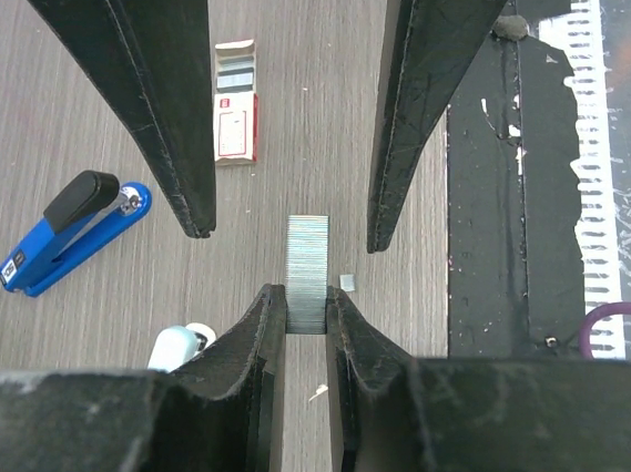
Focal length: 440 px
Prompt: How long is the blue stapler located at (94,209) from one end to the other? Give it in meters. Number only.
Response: 0.14

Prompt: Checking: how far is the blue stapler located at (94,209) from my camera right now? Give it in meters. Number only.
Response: 0.37

